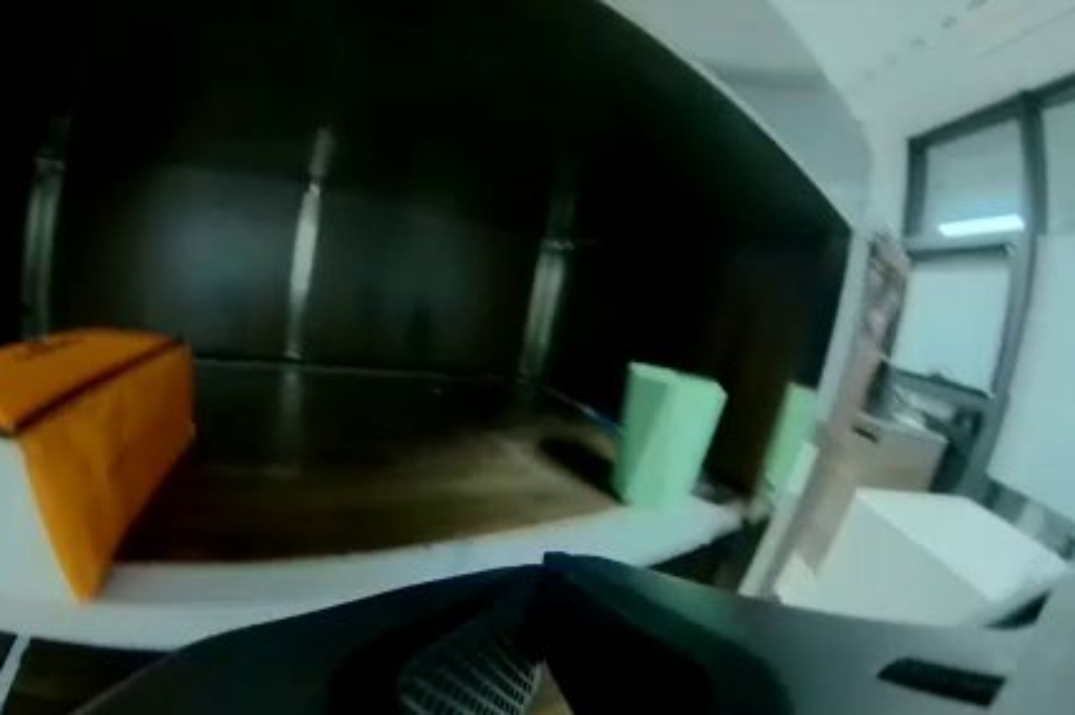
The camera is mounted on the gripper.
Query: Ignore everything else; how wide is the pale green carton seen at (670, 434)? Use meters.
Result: 0.062
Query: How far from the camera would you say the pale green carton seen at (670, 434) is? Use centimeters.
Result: 23.2
